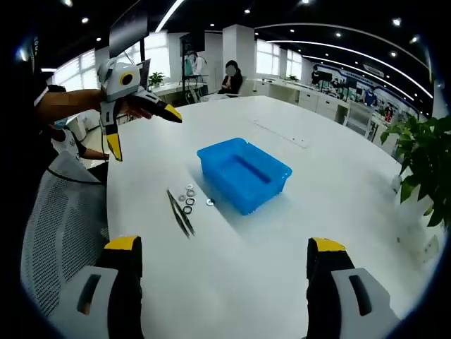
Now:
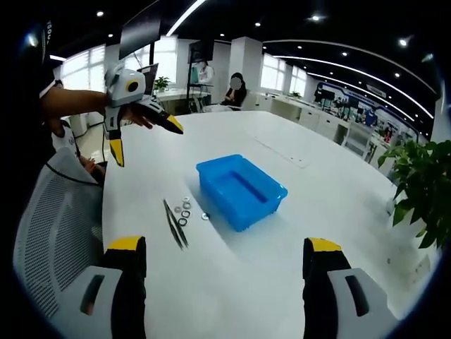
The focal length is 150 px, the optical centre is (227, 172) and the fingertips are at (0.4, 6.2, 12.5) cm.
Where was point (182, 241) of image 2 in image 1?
[188, 229]
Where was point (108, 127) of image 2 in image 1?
[104, 122]
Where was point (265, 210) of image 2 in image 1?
[270, 191]
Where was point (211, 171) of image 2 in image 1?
[212, 156]
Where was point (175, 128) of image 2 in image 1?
[173, 117]
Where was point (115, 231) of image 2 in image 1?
[120, 227]
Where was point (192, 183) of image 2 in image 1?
[194, 171]
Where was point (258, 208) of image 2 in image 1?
[263, 190]
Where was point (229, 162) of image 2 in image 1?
[230, 146]
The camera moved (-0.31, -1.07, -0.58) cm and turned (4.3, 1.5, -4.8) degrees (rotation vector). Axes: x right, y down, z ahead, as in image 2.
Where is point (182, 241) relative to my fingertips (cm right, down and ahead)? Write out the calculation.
In image 1: (188, 229)
Lens distortion: too large to triangulate
Depth: about 22.3 cm
Right of the camera: about -7.4 cm
Down from the camera: about 11.5 cm
Offset = (right, down, depth) - fingertips = (-7.4, 11.5, 22.3) - (0.4, 6.2, 12.5) = (-7.8, 5.3, 9.8) cm
Between the fingers? no
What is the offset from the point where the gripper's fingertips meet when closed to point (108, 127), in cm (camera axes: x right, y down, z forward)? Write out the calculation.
In image 1: (104, 122)
Lens distortion: too large to triangulate
Depth: about 19.4 cm
Right of the camera: about -21.1 cm
Down from the camera: about -8.0 cm
Offset = (right, down, depth) - fingertips = (-21.1, -8.0, 19.4) - (0.4, 6.2, 12.5) = (-21.5, -14.2, 6.9) cm
Between the fingers? no
